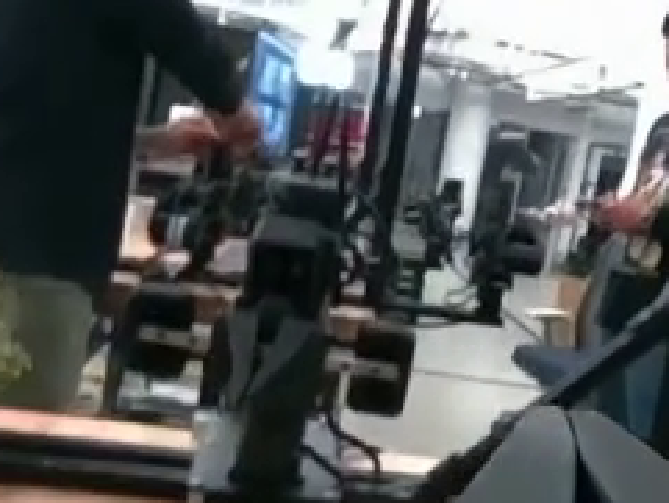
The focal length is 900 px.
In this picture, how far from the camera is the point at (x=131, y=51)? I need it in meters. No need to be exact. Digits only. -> 1.5
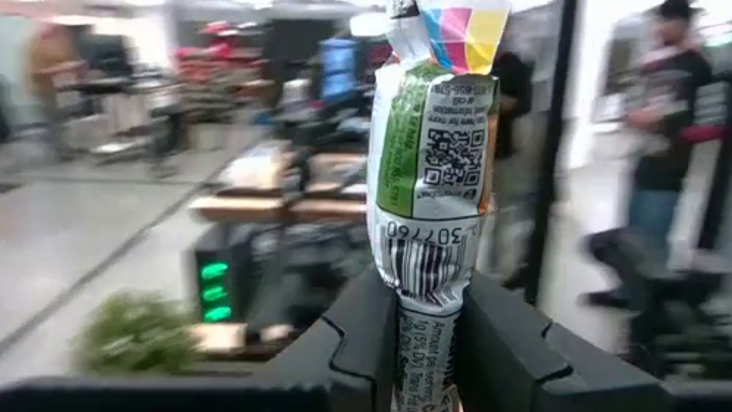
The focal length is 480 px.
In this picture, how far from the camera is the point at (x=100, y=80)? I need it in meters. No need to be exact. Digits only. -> 5.1
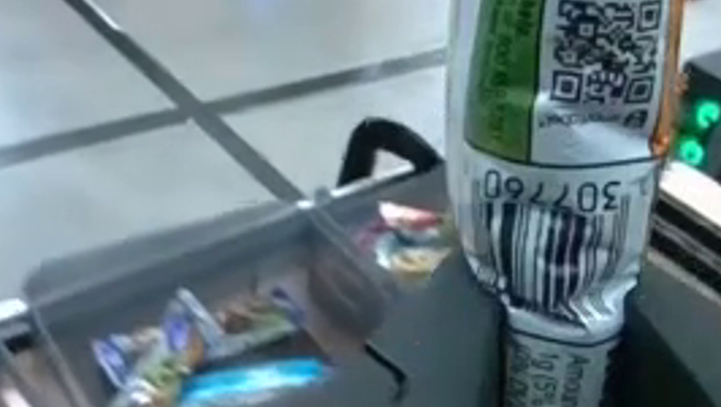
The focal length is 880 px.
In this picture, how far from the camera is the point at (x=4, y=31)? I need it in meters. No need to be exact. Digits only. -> 2.6
